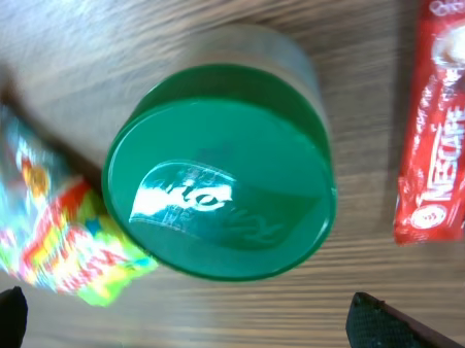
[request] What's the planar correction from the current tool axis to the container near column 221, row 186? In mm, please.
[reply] right 9 millimetres, then up 33 millimetres
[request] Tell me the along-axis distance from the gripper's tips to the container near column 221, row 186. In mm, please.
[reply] 10 millimetres
